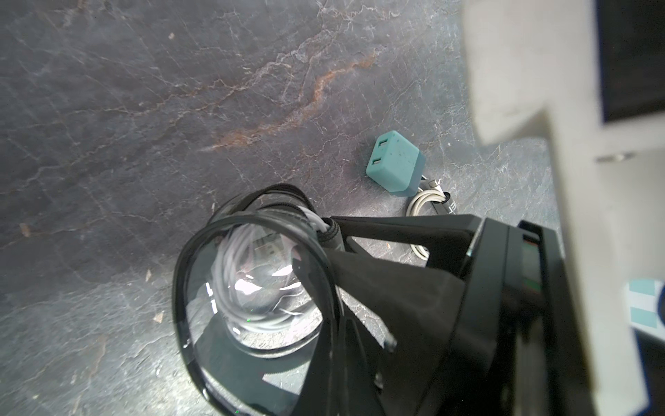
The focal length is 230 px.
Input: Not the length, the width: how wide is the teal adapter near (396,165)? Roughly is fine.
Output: 5 centimeters.
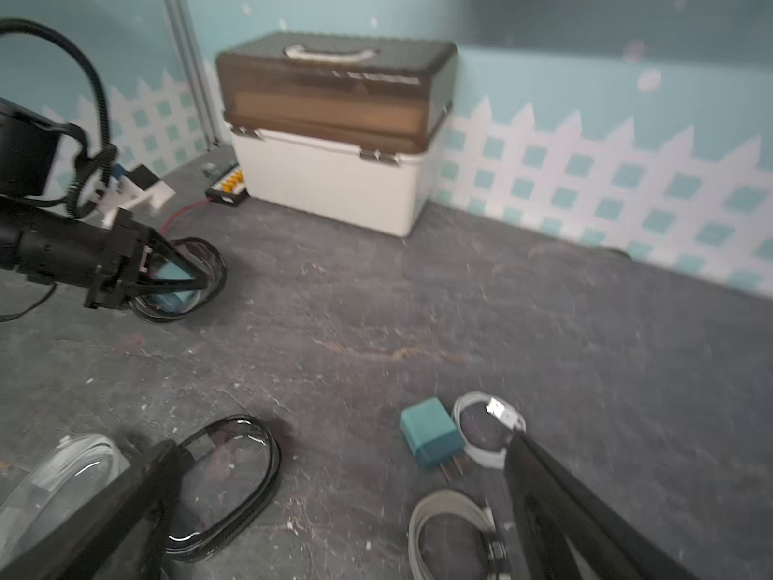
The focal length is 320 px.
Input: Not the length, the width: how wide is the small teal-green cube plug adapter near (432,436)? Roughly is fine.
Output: 5 centimeters.
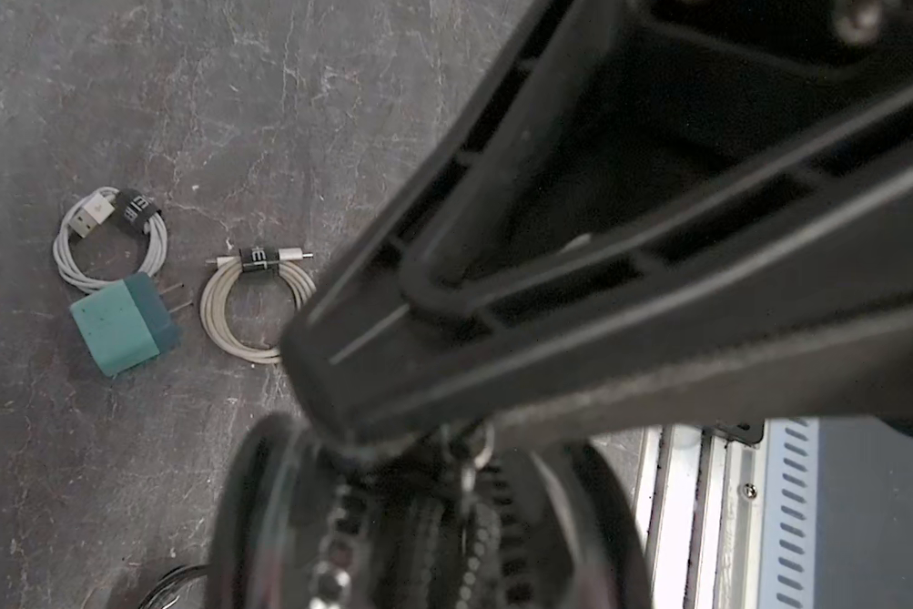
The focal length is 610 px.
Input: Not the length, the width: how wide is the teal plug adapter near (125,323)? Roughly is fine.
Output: 5 centimeters.
